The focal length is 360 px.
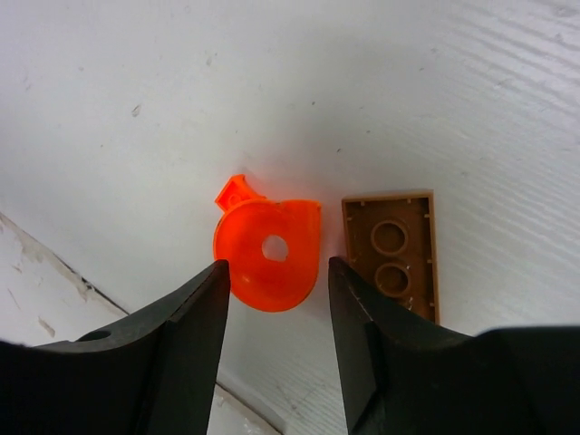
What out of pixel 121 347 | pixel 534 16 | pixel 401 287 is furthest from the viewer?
pixel 401 287

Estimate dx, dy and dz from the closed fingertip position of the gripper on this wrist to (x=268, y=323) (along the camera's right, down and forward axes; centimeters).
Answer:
(-0.6, 3.1, 2.3)

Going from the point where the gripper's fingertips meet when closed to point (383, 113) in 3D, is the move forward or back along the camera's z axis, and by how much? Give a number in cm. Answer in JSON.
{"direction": "back", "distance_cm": 1.9}

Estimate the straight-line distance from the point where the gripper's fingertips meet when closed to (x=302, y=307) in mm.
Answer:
27

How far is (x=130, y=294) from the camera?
20.9 centimetres

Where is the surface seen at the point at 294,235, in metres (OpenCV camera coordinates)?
(0.001, 0.006, 0.146)

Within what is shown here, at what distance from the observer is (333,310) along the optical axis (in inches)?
5.19

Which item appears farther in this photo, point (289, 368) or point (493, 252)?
point (289, 368)

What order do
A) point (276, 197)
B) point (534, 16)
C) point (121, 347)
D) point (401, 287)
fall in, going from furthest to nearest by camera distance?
point (276, 197) → point (401, 287) → point (534, 16) → point (121, 347)

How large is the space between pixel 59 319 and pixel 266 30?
22.9cm

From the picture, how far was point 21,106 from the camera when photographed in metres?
0.212

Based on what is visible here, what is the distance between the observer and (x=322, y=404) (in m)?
0.170

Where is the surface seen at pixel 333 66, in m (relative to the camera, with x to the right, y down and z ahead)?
(0.016, -0.057, 0.133)

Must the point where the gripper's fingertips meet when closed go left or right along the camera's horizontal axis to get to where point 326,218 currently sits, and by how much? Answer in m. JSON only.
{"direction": "right", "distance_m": 0.020}

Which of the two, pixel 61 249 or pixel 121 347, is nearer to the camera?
pixel 121 347

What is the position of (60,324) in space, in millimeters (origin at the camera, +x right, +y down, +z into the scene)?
(-158, 72, 242)

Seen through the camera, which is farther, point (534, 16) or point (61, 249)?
point (61, 249)

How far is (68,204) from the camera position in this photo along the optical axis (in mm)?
214

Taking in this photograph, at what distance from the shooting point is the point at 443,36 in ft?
0.383

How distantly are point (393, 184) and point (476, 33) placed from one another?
55 mm

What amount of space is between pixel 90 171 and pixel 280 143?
4.74 inches

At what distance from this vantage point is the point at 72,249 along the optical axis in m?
0.223

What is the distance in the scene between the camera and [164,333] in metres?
0.076

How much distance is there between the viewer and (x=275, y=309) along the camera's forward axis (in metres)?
0.151

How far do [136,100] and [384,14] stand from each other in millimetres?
121

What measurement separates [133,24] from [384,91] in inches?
4.82

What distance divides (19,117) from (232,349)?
18.9 cm
